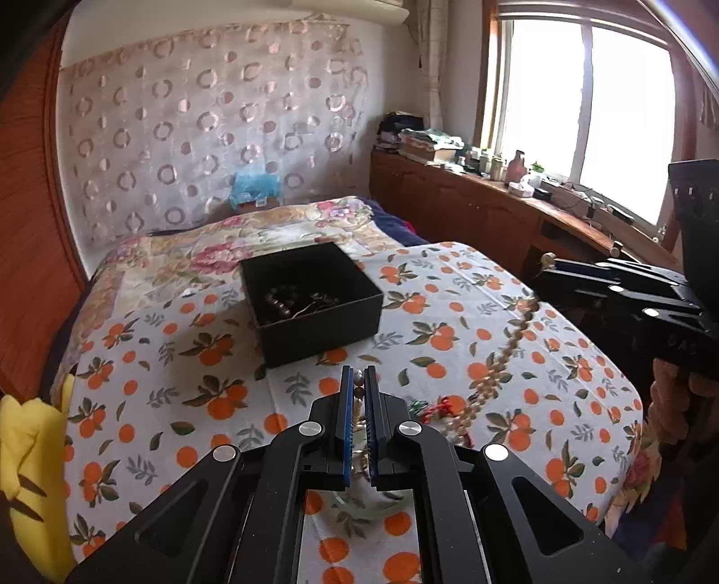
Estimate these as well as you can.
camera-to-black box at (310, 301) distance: 32.8 cm
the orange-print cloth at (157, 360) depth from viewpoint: 24.7 cm
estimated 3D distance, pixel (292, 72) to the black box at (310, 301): 201.5 cm
